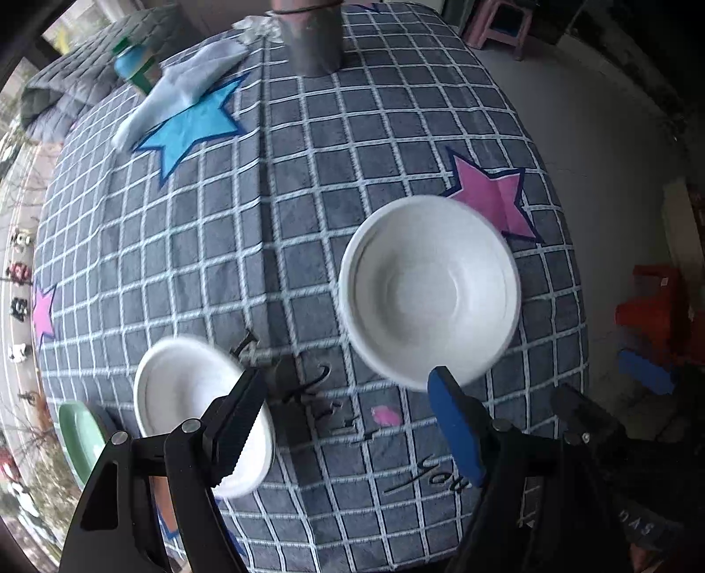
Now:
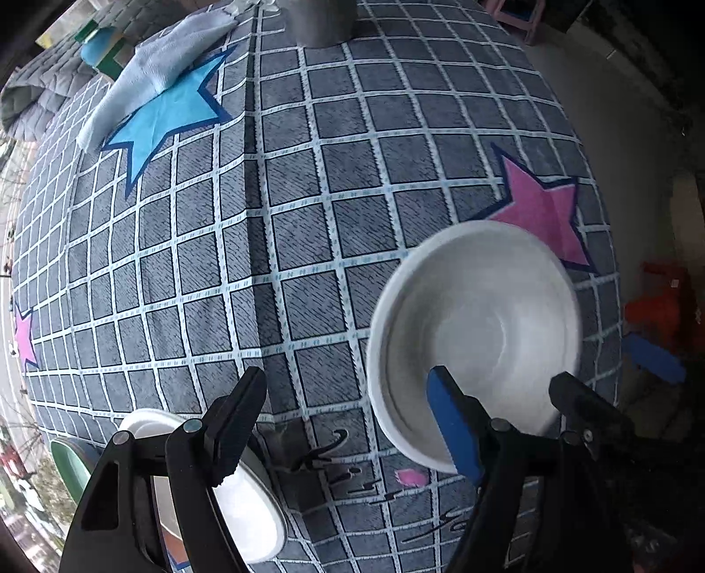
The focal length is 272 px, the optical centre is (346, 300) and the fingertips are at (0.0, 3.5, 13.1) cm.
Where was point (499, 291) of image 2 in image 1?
[451, 255]
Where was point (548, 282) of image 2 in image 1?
[491, 250]
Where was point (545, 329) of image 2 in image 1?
[490, 287]
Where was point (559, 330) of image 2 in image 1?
[502, 288]
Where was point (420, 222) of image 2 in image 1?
[385, 205]
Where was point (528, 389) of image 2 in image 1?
[478, 334]
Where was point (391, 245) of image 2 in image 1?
[362, 221]
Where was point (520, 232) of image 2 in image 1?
[464, 207]
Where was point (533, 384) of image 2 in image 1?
[482, 329]
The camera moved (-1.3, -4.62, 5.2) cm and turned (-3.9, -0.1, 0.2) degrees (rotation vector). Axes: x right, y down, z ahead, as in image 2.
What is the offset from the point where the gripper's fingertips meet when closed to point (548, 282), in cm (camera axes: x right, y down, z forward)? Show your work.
In image 1: (491, 250)
Lens distortion: too large to triangulate
Depth by eye ≈ 12.0 cm
Right of the camera ≈ 11.2 cm
Down from the camera ≈ -1.0 cm
Offset = (right, down, depth) − fingertips = (11.2, -1.0, 12.0) − (0.0, 3.5, 13.1) = (11.2, -4.5, -1.1) cm
Is that point where the fingertips would close? no
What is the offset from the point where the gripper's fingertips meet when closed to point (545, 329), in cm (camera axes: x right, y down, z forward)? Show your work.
In image 1: (490, 287)
Lens distortion: too large to triangulate
Depth by eye ≈ 13.1 cm
Right of the camera ≈ 12.1 cm
Down from the camera ≈ 1.8 cm
Offset = (right, down, depth) − fingertips = (12.1, 1.8, 13.1) − (0.0, 3.5, 13.1) = (12.1, -1.7, 0.0) cm
Is that point where the fingertips would close? no
